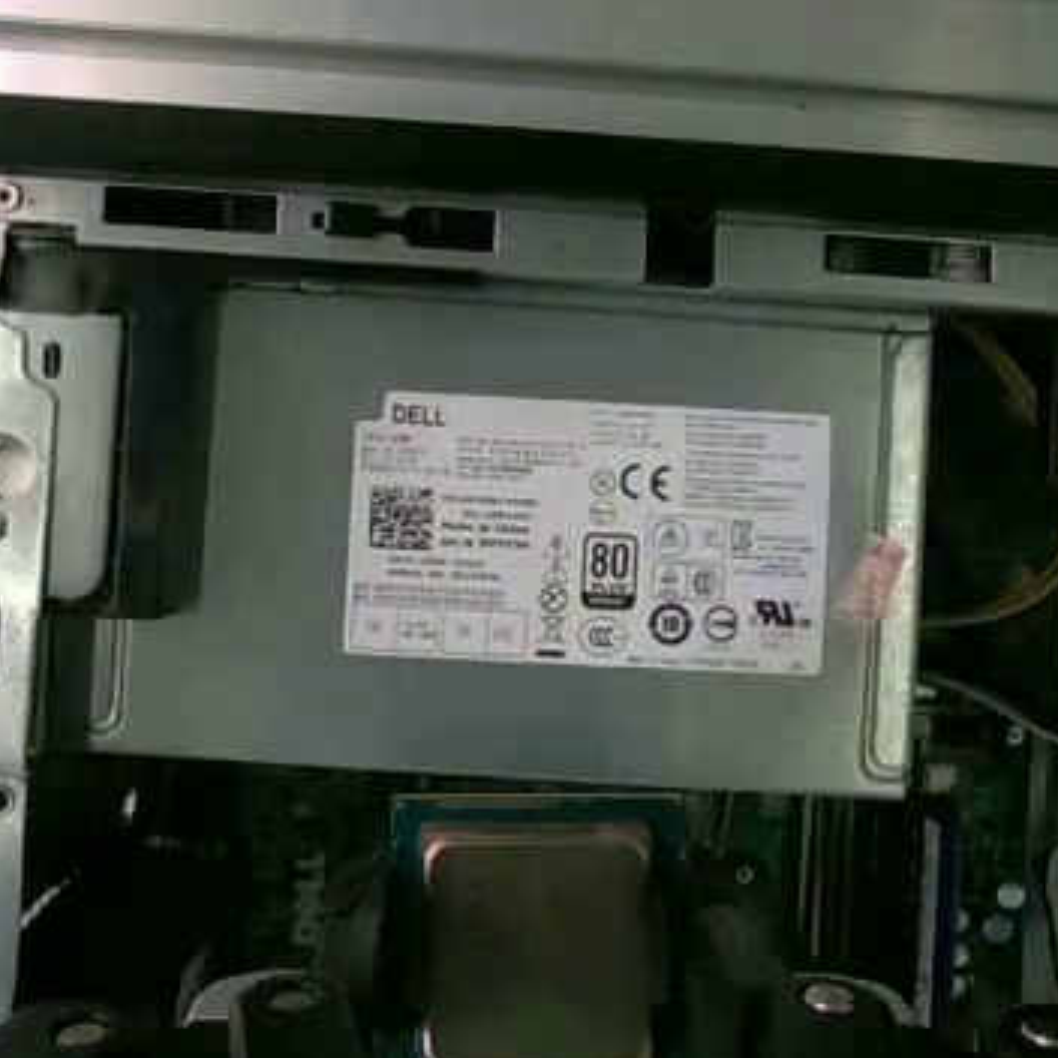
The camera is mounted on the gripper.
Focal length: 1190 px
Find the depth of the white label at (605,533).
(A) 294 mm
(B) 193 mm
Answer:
(B) 193 mm
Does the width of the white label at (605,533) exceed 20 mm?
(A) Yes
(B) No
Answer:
(A) Yes
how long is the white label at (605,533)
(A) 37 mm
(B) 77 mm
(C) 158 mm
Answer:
(B) 77 mm
